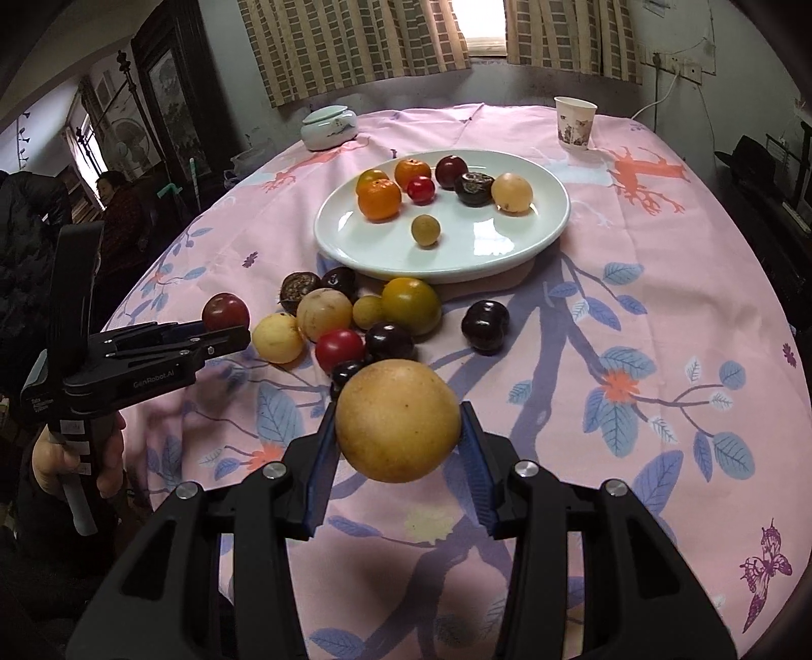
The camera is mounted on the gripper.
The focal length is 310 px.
width of the yellow fruit?
A. 9.7cm
B. 4.5cm
C. 2.1cm
D. 20.5cm
B
